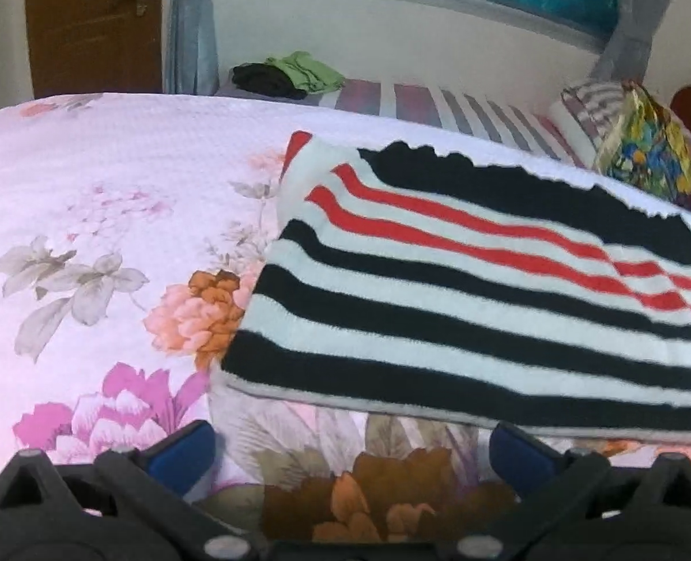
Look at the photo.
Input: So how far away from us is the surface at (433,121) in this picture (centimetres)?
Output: Maybe 130.7 cm.
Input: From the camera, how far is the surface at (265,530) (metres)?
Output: Estimated at 0.130 m.
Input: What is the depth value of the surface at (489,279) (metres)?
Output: Looks like 0.227 m.
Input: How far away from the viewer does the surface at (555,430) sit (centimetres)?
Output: Looks like 16.6 cm.
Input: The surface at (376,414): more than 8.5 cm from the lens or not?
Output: yes
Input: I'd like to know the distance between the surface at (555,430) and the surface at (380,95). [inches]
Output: That's roughly 58.8 in.
